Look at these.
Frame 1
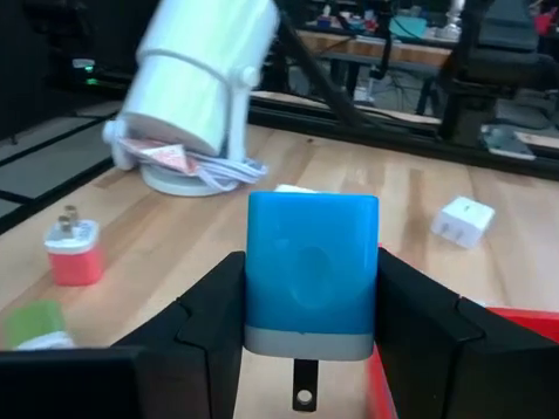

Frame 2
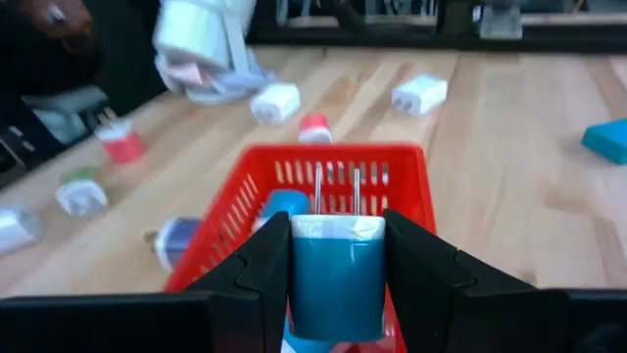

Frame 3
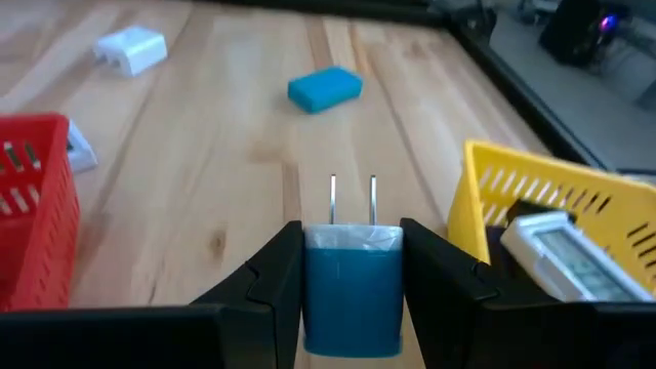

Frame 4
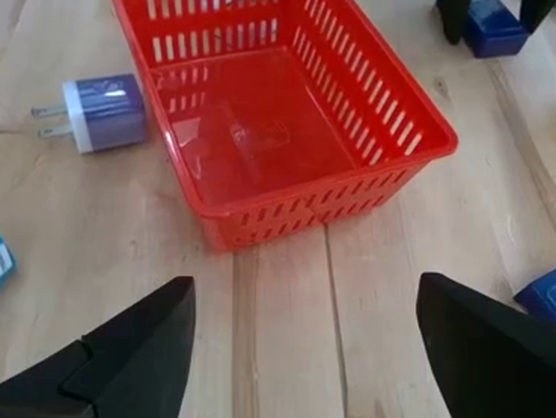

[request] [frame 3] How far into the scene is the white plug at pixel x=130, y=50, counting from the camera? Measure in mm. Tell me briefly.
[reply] It's 278 millimetres away.
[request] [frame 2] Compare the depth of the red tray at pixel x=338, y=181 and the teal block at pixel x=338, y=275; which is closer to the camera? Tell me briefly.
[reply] Should be the teal block.
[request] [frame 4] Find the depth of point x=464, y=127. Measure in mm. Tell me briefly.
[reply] 290 millimetres, roughly.
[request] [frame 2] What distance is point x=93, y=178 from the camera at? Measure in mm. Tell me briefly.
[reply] Around 265 millimetres.
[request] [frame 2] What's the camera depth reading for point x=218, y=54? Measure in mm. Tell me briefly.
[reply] 374 millimetres from the camera.
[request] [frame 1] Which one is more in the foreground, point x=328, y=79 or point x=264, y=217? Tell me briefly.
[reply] Looks like point x=264, y=217.
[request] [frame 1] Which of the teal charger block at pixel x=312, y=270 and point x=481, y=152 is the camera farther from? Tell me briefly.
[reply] That's point x=481, y=152.
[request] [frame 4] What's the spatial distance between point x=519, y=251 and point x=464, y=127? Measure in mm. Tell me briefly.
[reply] About 83 millimetres apart.
